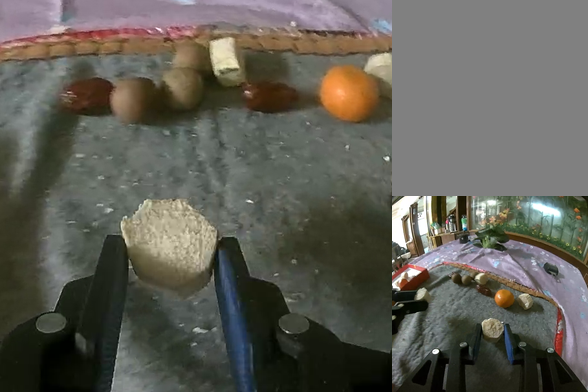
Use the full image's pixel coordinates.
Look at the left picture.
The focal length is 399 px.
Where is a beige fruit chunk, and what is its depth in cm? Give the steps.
Position in the image: (169, 249)
Opposite edges: (123, 238), (215, 253)
Apparent size = √((215 - 123)² + (253 - 238)²) = 93 px
Physical size ≈ 2.7 cm
Depth = focal length × physical size / apparent size = 399 × 2.7 / 93 = 11.6 cm
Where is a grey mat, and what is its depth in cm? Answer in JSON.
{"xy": [17, 199], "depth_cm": 17.6}
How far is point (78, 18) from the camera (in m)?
0.265
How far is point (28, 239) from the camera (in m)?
0.165
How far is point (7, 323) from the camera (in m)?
0.142
